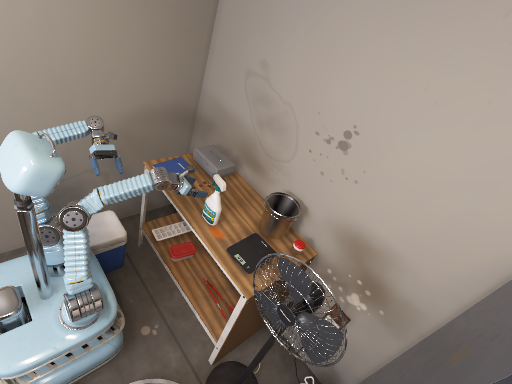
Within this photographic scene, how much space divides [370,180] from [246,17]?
109.1 cm

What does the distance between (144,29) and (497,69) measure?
155.5cm

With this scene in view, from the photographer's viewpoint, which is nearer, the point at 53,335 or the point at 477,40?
the point at 477,40

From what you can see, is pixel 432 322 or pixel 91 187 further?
pixel 91 187

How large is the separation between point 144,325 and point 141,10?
69.46 inches

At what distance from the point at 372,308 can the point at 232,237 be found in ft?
2.538

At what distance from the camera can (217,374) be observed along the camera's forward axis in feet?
5.523

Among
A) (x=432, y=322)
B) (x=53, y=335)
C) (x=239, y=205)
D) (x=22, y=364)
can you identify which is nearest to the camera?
(x=22, y=364)

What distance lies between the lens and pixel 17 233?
1831 millimetres

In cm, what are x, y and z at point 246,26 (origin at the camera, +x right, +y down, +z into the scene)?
(-5.2, -90.3, 159.0)

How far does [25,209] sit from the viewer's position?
927mm

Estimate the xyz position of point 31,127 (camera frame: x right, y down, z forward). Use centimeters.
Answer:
(-115.2, -33.1, 149.5)

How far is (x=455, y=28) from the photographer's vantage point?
948 millimetres

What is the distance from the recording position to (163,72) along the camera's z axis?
176.2 centimetres

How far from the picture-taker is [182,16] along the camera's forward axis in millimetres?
1621

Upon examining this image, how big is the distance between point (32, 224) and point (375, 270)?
1.392 m

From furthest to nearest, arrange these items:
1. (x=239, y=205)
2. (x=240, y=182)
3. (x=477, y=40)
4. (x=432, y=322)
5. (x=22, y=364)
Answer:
(x=240, y=182) → (x=239, y=205) → (x=432, y=322) → (x=22, y=364) → (x=477, y=40)

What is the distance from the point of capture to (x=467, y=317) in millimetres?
958

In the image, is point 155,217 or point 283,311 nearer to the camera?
point 283,311

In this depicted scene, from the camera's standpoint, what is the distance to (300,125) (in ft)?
4.874

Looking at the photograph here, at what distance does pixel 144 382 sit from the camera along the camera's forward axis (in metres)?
1.447

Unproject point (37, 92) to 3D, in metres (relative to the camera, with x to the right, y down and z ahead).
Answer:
(-1.060, -0.483, 1.414)

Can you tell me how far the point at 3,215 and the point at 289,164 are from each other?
168.3cm
